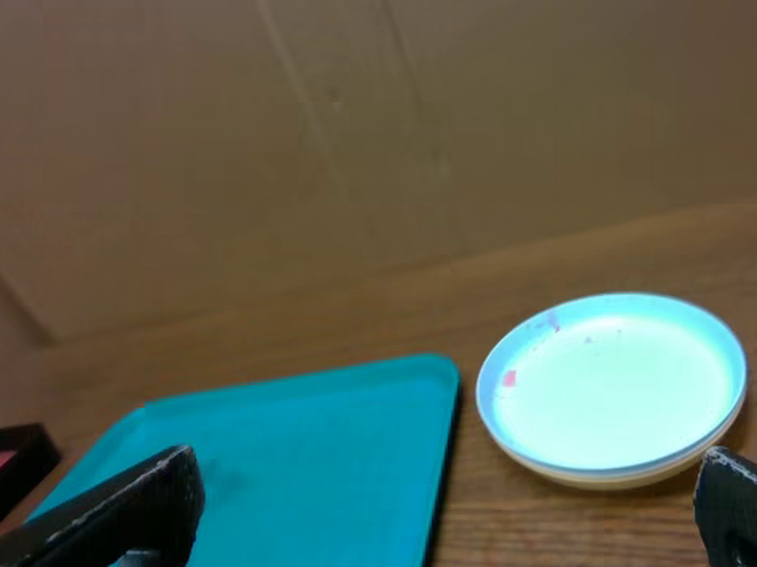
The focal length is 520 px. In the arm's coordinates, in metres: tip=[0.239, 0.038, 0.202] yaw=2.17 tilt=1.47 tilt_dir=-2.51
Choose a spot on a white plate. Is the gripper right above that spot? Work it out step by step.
White plate: at (612, 384)
Where the gripper would land: below the image
Offset right in the image ≈ 0.057 m
Offset up in the image ≈ 0.231 m
Image right, in the arm's axes = (cos(yaw), sin(yaw)) = (cos(2.17), sin(2.17)) = (-0.564, 0.826)
Image up, in the arm's axes = (-sin(yaw), cos(yaw)) = (-0.826, -0.564)
Move = offset right × image right + offset up × image up = 0.057 × (-0.564, 0.826) + 0.231 × (-0.826, -0.564) = (-0.223, -0.083) m
Goal = tip + move = (0.239, 0.038) + (-0.223, -0.083) = (0.016, -0.045) m
Distance to move = √((-0.223)² + (-0.083)²) = 0.238 m
Lined up (within 0.02 m)? 0.238 ≥ 0.02, so no
